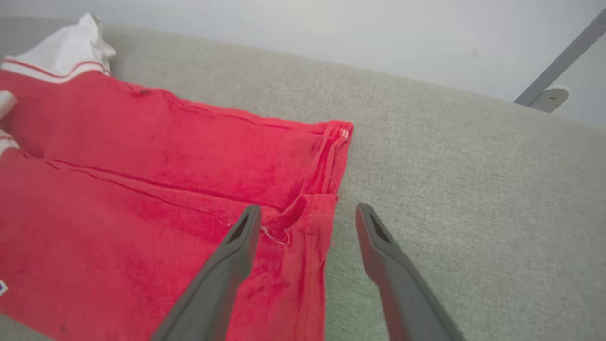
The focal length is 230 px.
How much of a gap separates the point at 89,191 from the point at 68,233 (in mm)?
33

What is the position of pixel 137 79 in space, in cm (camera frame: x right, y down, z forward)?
(-18.9, -10.4, 26.2)

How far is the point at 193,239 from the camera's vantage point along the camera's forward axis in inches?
6.35

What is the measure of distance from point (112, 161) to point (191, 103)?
0.082m

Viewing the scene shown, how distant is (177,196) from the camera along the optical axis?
0.175 metres

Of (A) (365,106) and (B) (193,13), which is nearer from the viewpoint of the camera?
(A) (365,106)

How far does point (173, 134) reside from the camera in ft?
0.665

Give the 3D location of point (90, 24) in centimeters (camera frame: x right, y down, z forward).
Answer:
(-23.1, -15.9, 24.2)

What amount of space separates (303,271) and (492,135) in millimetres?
221

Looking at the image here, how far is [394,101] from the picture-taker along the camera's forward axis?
24.3 cm

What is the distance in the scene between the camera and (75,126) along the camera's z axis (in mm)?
203

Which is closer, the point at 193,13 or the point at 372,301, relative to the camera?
the point at 372,301

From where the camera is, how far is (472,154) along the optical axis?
0.692ft

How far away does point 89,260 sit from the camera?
15.4 centimetres

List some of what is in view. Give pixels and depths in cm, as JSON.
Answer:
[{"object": "hem", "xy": [327, 189], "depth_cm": 17.5}, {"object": "grey metal bracket", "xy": [549, 96], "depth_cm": 37.8}]

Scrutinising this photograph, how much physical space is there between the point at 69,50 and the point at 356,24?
363mm

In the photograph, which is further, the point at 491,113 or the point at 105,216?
the point at 491,113

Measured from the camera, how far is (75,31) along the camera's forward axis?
24.8 centimetres
